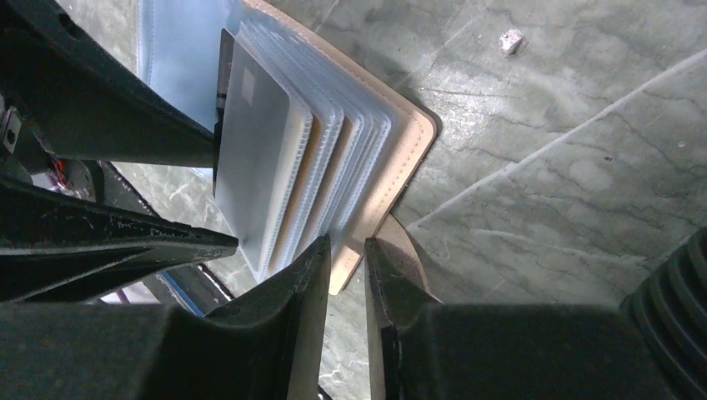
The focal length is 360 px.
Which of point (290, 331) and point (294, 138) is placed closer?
point (290, 331)

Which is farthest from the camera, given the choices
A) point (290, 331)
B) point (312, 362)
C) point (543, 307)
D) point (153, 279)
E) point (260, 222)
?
point (153, 279)

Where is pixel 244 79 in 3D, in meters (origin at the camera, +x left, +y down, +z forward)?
(0.041, -0.042, 0.128)

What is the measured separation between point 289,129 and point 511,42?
0.225 ft

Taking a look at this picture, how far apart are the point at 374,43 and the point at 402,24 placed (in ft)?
0.038

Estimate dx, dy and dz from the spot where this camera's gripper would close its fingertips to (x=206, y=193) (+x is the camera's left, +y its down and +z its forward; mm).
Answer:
(90, -22, 75)

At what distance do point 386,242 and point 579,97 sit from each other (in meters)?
0.082

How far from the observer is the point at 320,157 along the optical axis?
116 mm

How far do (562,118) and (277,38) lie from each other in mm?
94

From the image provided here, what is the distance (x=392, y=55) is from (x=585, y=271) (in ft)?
0.287

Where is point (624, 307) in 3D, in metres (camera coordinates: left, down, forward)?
(-0.070, 0.029, 0.095)

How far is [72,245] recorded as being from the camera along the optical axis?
0.329 feet

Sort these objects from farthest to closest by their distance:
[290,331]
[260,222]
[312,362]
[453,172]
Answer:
[260,222]
[453,172]
[312,362]
[290,331]

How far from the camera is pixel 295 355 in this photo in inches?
2.85

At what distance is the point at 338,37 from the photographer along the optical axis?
0.407 ft

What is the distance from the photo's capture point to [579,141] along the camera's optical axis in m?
0.093

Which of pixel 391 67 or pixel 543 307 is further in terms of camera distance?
pixel 391 67

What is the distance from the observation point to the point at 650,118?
0.083 metres

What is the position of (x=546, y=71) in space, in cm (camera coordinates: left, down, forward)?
(-4.8, -3.2, 9.2)

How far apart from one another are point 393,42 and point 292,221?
72mm

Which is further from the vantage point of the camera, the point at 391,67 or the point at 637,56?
the point at 391,67

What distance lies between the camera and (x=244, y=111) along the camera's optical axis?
13.4 centimetres

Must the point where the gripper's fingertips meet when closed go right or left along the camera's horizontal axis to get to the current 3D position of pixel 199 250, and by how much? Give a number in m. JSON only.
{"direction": "left", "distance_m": 0.058}

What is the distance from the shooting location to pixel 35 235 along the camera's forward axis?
0.092m

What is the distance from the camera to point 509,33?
0.093 m

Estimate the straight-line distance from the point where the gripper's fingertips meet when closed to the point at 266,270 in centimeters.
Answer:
3.8

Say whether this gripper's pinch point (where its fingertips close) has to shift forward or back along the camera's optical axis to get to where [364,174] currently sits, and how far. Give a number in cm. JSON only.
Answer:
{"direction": "back", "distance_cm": 2.4}
